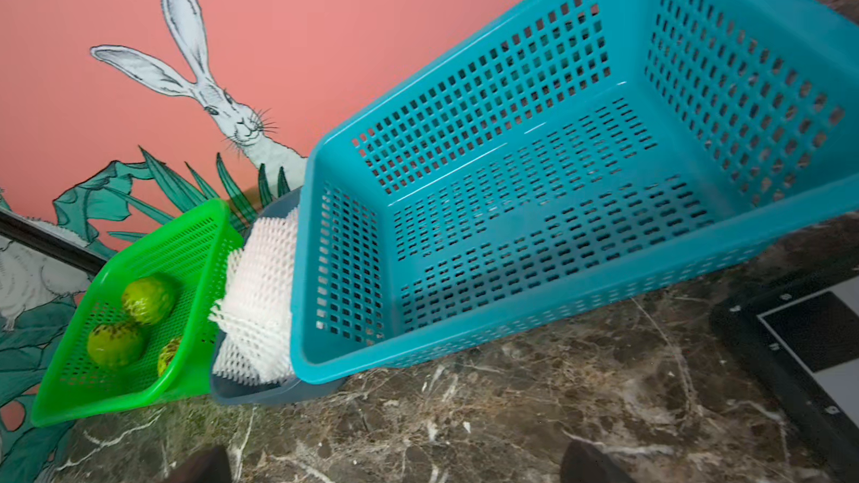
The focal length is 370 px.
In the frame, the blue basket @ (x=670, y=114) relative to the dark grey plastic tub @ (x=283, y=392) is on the right.
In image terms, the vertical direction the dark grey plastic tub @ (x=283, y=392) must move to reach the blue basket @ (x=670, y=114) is up.
